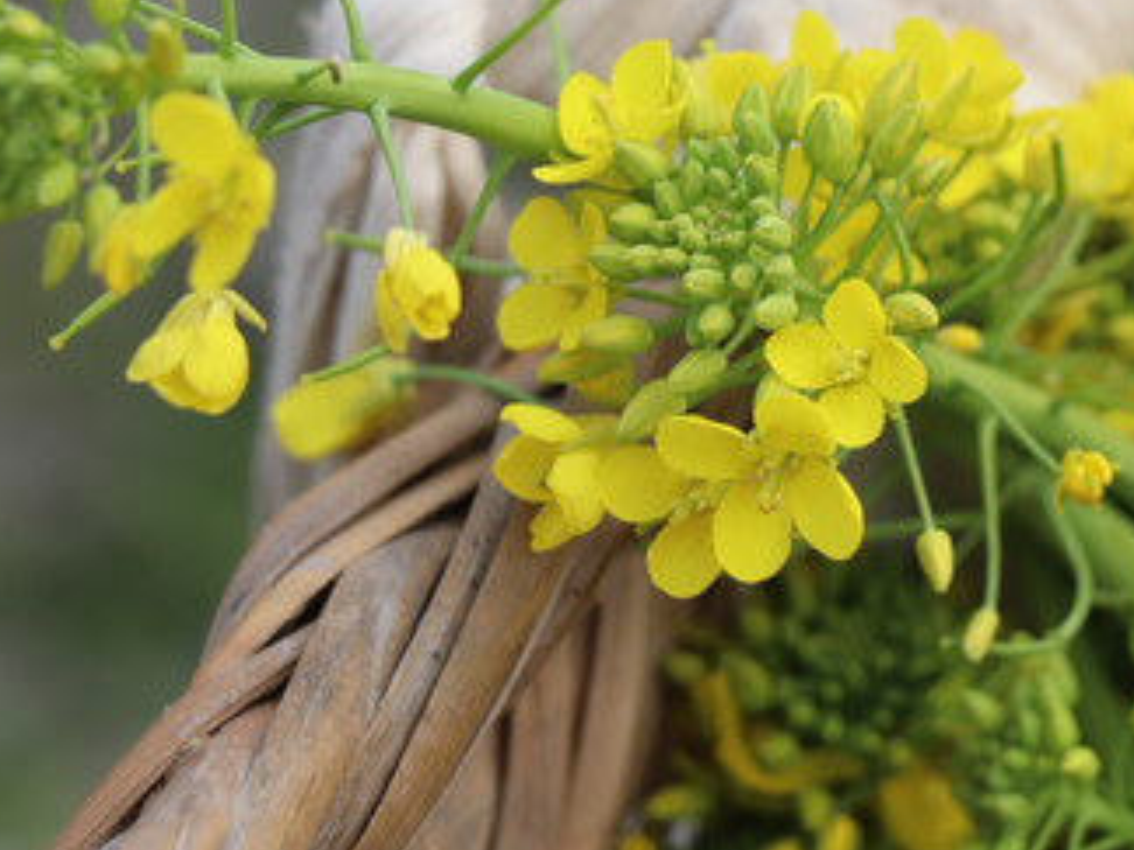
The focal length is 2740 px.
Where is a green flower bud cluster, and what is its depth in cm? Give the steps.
Position in the image: (845, 662)
Edges: (677, 662), (953, 683)
Apparent span = sqrt((953 - 677)**2 + (683 - 662)**2) = 277 px
Physical span ~ 2.1 cm
Depth = focal length * physical span / apparent span = 2740 * 2.1 / 277 = 20.8 cm
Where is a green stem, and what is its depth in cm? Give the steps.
Position in the image: (386, 89)
Edges: (183, 61), (554, 127)
Apparent span = sqrt((554 - 183)**2 + (127 - 61)**2) = 377 px
Physical span ~ 2.3 cm
Depth = focal length * physical span / apparent span = 2740 * 2.3 / 377 = 16.7 cm
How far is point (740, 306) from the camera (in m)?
0.17
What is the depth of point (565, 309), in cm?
16.9
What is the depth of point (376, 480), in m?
0.18
